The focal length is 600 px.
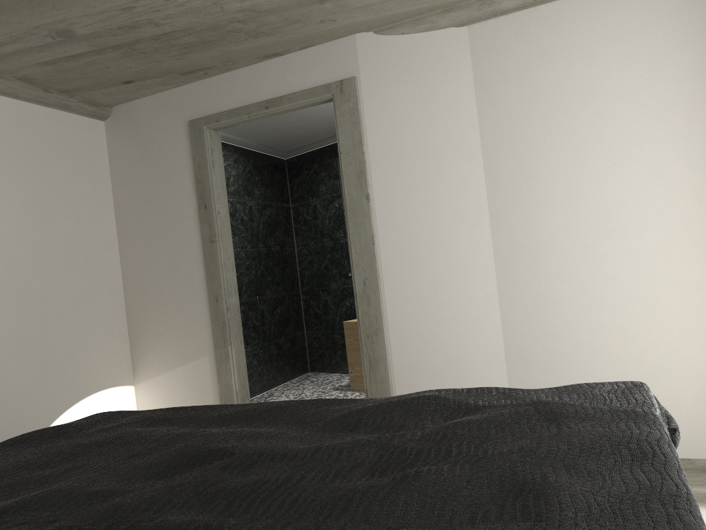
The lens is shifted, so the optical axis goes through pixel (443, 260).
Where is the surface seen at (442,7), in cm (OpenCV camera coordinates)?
(0, -155, 368)

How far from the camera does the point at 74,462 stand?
1.76 m

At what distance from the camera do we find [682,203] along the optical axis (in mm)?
3310

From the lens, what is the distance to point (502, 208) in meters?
3.73

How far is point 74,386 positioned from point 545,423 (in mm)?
4074

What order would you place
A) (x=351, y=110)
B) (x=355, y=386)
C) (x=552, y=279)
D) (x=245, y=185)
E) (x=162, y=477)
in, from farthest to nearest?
(x=245, y=185) → (x=355, y=386) → (x=351, y=110) → (x=552, y=279) → (x=162, y=477)

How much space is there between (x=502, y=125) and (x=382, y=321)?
57.7 inches

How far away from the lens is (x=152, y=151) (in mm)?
4731

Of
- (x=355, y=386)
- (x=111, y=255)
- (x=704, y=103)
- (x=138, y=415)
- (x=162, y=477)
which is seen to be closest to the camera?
(x=162, y=477)

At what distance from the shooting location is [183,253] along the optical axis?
15.2 ft

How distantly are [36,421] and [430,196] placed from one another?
3056mm

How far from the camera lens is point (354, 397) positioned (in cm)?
601

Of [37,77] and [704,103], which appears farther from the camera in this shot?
[37,77]

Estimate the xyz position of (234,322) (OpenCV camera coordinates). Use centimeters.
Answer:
(-157, 47, 453)

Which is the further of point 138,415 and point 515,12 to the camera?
point 515,12

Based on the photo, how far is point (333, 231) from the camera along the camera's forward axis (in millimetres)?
7354

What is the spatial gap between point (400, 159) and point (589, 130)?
3.94 ft

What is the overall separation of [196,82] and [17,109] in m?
1.19

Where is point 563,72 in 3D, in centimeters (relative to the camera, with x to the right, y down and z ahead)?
(71, -110, 354)

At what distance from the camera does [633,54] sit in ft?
11.1

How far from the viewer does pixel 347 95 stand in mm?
3977

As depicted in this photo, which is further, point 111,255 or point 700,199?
point 111,255

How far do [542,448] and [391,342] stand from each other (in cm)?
265
